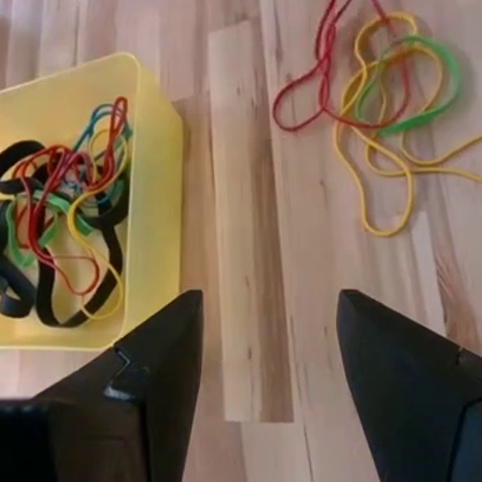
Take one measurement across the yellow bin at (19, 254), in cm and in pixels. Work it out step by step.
Physical span ≈ 19.8 cm
Endpoints: (18, 348), (22, 86)
Span in the image = √((22 - 18)² + (348 - 86)²) = 262 px
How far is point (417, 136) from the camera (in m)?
0.261
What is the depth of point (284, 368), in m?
0.262
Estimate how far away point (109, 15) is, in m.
0.396
